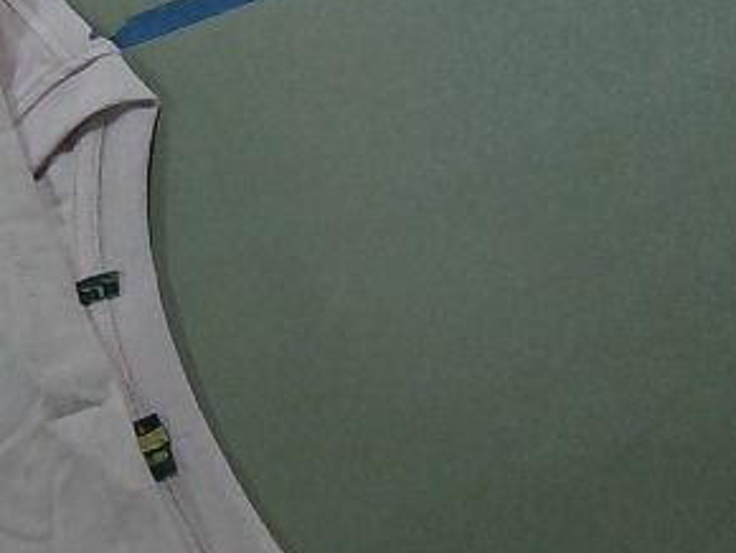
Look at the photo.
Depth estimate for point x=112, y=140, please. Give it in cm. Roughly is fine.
35

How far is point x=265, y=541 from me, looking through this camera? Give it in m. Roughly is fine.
0.31

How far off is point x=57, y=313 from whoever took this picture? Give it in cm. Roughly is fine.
34

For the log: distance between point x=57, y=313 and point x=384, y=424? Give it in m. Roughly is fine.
0.10

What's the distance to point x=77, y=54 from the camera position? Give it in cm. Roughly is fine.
35

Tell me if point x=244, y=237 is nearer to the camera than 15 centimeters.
no

